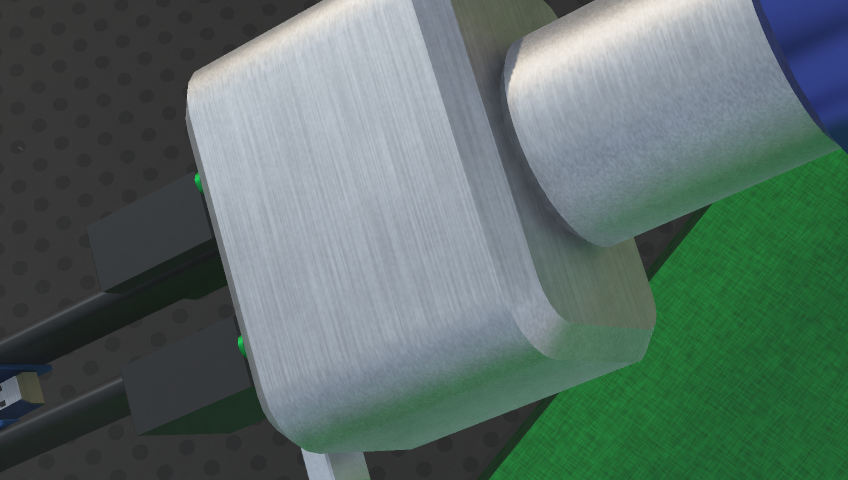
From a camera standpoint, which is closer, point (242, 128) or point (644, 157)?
point (644, 157)

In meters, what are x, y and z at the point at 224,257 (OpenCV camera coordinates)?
(-0.038, 0.003, 0.320)

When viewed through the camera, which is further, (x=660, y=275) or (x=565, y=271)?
(x=660, y=275)

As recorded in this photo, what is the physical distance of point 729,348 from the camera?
59.21 inches

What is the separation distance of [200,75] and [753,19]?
0.364 feet

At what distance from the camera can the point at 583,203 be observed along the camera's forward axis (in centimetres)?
29.6

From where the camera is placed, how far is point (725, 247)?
1540 millimetres

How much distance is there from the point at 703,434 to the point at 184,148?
37.36 inches

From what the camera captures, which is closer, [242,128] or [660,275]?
[242,128]

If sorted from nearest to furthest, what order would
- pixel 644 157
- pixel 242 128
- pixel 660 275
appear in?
pixel 644 157 → pixel 242 128 → pixel 660 275

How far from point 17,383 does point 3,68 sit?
10.62 inches

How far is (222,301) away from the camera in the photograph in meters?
0.587

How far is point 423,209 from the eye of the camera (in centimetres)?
29.5

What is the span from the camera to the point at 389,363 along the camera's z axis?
0.297 metres

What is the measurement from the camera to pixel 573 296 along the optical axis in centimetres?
29.7

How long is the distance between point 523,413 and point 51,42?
0.224 m

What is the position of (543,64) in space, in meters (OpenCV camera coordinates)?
(0.021, -0.031, 0.296)

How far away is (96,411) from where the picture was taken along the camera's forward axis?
14.23 inches

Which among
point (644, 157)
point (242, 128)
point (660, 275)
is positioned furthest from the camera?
point (660, 275)

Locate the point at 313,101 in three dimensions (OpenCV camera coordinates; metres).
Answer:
(-0.020, -0.026, 0.309)

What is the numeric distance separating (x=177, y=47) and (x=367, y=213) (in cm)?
34.1

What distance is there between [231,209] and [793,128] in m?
0.106

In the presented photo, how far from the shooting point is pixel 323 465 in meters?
0.329
